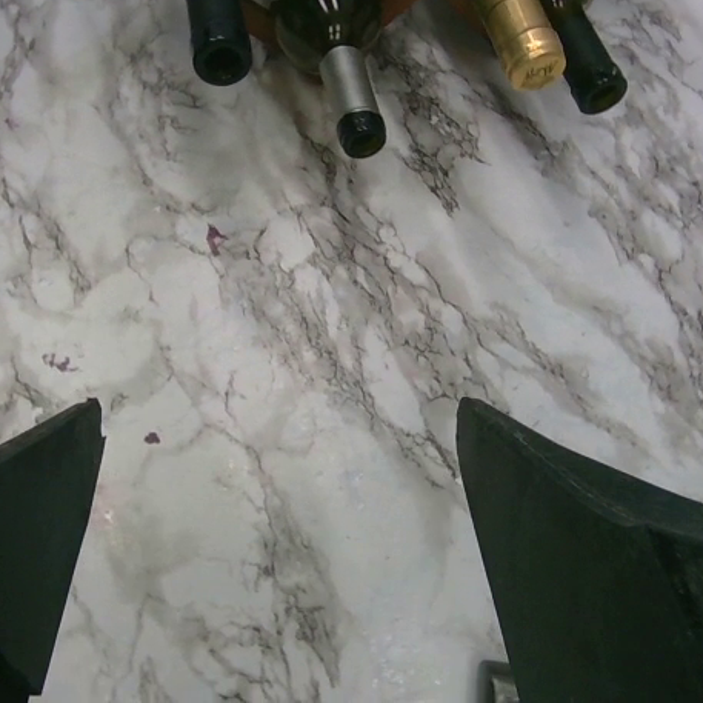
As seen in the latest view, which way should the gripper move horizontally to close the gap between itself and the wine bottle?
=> right
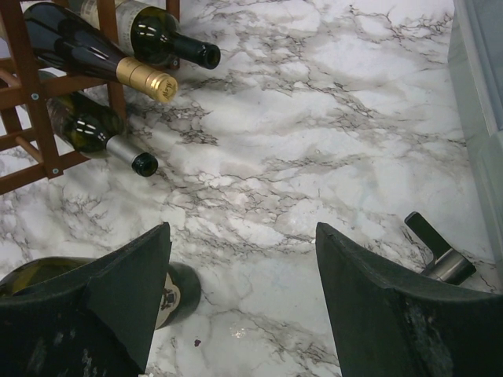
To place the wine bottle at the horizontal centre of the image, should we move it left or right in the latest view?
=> right
